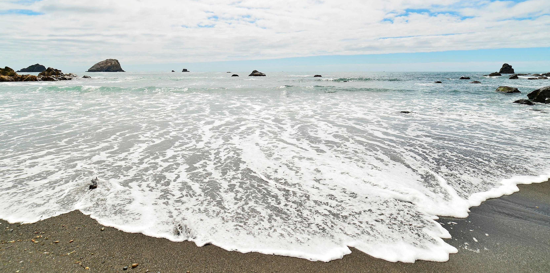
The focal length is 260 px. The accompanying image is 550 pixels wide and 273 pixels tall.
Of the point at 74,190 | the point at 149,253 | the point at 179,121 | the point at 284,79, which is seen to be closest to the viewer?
the point at 149,253

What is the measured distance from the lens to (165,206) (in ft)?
11.8

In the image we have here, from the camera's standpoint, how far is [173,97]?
1890 cm

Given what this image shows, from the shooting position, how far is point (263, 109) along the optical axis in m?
13.3

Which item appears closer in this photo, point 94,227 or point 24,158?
point 94,227

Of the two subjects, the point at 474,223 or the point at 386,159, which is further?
the point at 386,159

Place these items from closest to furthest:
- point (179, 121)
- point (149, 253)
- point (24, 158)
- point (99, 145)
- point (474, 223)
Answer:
point (149, 253) < point (474, 223) < point (24, 158) < point (99, 145) < point (179, 121)

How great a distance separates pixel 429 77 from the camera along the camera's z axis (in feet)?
211

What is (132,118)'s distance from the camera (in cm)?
1021

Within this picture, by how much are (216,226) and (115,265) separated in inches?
41.8

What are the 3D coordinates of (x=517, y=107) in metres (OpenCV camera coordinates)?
(13.44, -1.65, 14.72)

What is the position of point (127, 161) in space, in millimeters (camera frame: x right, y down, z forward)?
(-3011, 509, 5288)

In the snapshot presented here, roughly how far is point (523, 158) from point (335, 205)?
493 centimetres

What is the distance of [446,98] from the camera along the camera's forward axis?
1998 cm

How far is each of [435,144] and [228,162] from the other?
529 cm

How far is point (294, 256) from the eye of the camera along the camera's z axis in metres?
2.70

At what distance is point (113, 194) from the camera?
390 cm

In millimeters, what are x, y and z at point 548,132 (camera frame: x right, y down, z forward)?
(8385, -122, 8206)

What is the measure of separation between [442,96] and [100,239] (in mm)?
25087

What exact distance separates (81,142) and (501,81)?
5750 centimetres

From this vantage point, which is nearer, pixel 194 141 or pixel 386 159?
pixel 386 159

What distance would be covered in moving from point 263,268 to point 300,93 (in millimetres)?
22714

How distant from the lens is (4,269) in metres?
2.44
